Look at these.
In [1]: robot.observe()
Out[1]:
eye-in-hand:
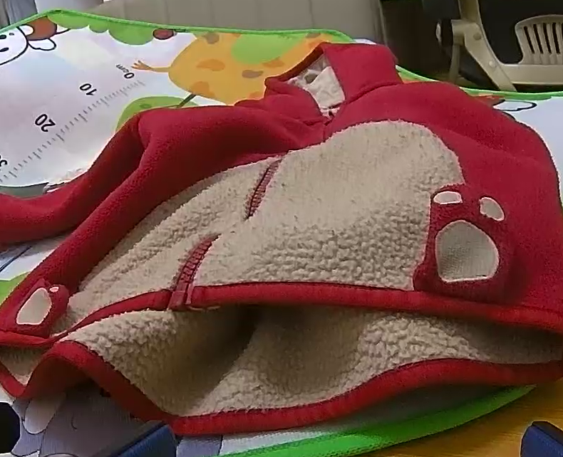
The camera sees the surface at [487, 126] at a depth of 0.321 m.
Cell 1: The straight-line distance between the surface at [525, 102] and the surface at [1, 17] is 3.010 m.
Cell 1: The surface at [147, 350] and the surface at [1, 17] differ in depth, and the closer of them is the surface at [147, 350].
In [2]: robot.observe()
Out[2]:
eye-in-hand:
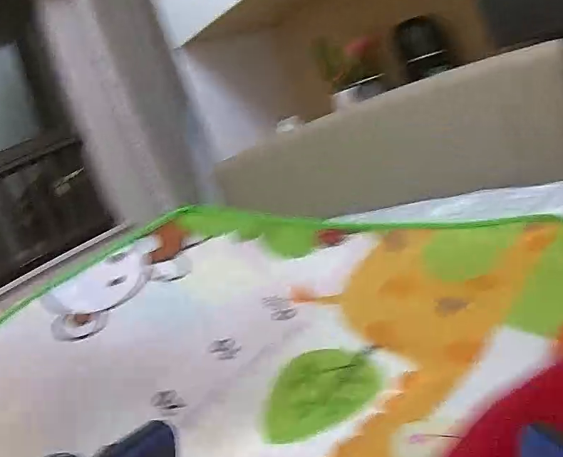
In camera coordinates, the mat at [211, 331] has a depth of 0.676 m.
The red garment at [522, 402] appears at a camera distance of 0.299 m.
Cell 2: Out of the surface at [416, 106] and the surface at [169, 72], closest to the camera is the surface at [416, 106].
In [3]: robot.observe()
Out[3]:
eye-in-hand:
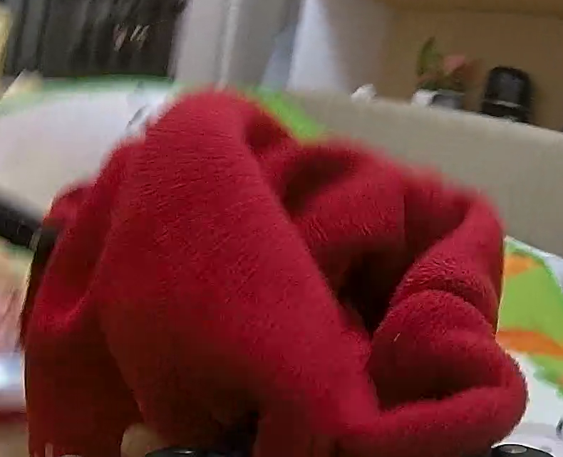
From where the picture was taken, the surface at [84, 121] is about 0.770 m away.
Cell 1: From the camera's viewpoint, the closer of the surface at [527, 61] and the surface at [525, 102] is the surface at [525, 102].
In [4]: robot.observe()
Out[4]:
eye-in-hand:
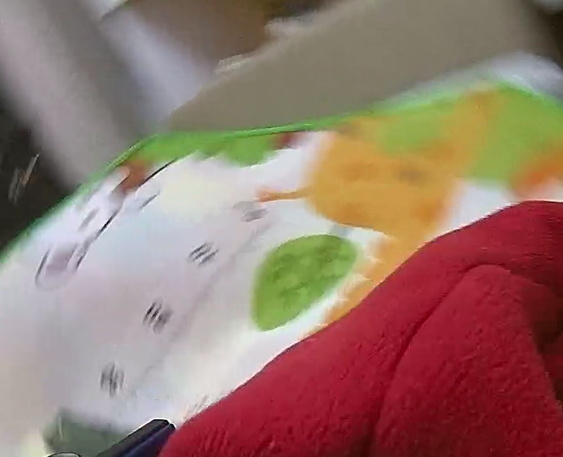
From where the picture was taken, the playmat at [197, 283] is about 0.652 m away.
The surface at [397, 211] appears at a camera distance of 0.654 m.
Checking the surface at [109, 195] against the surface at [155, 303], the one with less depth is the surface at [155, 303].
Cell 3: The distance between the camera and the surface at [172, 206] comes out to 0.115 m.
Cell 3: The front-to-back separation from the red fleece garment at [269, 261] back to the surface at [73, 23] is 2.471 m.
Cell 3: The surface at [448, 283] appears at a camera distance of 0.108 m.
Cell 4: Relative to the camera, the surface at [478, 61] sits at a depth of 1.266 m.
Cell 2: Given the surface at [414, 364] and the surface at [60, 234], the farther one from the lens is the surface at [60, 234].
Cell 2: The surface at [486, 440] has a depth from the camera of 0.292 m.
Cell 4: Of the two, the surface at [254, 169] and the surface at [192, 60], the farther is the surface at [192, 60].
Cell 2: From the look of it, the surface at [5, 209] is 2.526 m from the camera.
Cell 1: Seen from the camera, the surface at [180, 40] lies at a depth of 1.006 m.
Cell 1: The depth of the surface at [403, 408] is 0.196 m.
